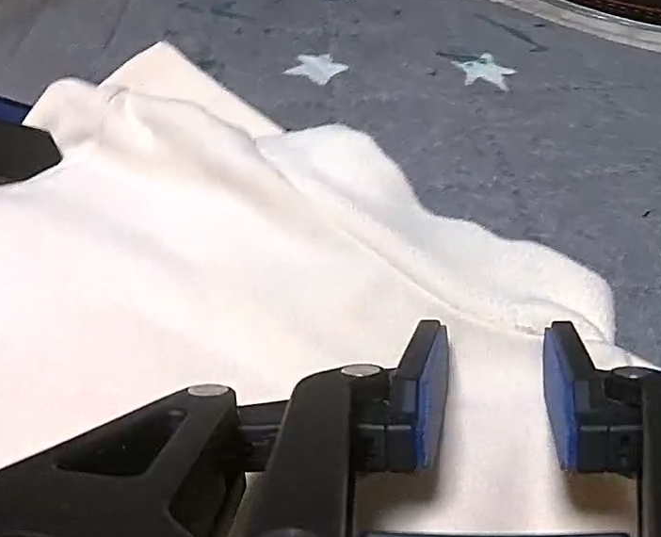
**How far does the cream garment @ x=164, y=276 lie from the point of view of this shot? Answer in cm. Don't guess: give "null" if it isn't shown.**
18.9

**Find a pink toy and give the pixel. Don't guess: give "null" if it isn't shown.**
null

